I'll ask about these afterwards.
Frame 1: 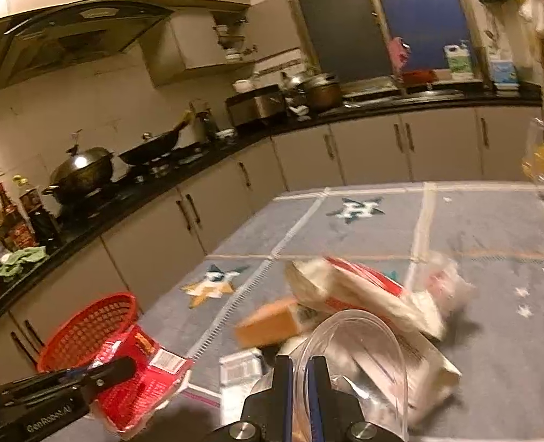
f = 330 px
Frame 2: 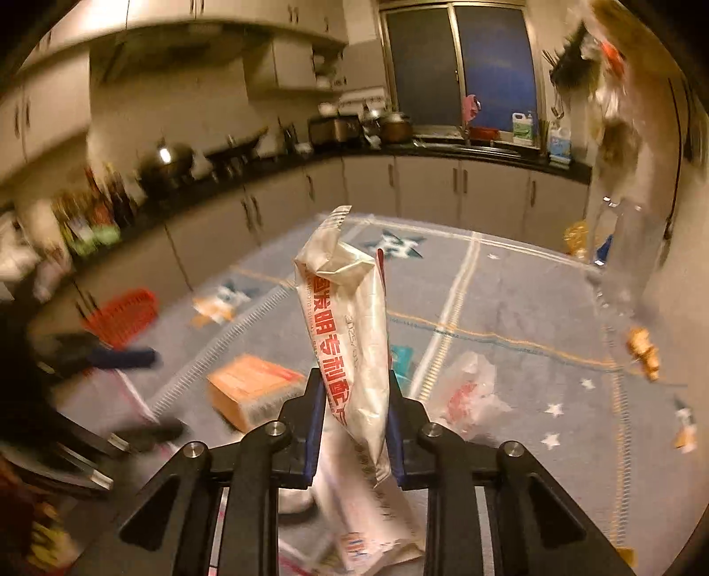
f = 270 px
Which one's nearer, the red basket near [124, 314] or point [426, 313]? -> Point [426, 313].
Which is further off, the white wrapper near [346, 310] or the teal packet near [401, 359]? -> The teal packet.
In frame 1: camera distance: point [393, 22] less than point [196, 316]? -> No.
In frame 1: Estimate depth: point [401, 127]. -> 1.47 meters.
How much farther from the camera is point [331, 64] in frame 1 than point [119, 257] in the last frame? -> 1.42 meters.
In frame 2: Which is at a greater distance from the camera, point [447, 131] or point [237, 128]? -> Point [447, 131].
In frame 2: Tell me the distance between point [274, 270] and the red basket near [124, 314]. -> 0.34 meters.
